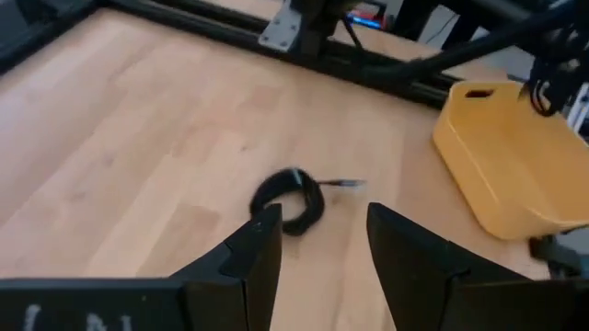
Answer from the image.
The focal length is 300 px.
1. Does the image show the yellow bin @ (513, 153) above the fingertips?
yes
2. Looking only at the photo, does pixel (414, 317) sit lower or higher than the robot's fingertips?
lower
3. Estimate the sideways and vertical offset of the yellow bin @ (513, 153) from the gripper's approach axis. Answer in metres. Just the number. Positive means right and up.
(0.301, -0.069)
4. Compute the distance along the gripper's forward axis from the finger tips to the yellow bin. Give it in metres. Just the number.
0.312
